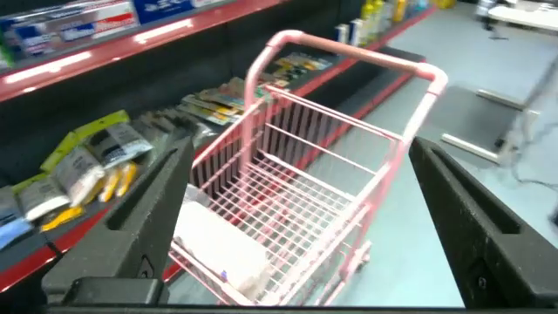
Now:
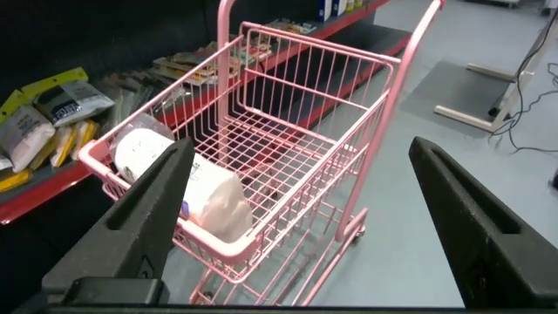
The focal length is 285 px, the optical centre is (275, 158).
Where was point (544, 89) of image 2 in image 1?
[553, 119]
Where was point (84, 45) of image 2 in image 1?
[125, 90]
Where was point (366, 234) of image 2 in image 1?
[370, 262]
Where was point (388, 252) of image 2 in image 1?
[390, 280]
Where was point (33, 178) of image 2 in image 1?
[86, 212]
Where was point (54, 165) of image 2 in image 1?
[102, 200]
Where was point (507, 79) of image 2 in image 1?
[516, 107]
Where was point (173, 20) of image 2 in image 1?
[201, 62]
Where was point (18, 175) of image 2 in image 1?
[73, 209]
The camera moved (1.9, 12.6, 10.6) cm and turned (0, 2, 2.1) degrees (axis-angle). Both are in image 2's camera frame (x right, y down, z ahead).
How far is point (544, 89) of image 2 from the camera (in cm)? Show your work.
Same point in image 1: (553, 119)
Lens distortion: too large to triangulate
Estimated depth ≈ 187.5 cm
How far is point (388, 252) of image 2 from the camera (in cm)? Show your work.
Same point in image 1: (390, 280)
Lens distortion: small
With the camera's turn undone = (390, 280) rotated by (0, -2, -2.1) degrees = (383, 274)
Disparity in y = 274 − 252 = 22 px
Pixels from centre = 274 − 158 = 116 px
Depth = (focal length × move down − pixels from centre × move ahead) / disparity = (285 × 12.6 − 116 × 10.6) / 22 = (3591 − 1229.6) / 22 = 2361.4 / 22 = 107.3 cm
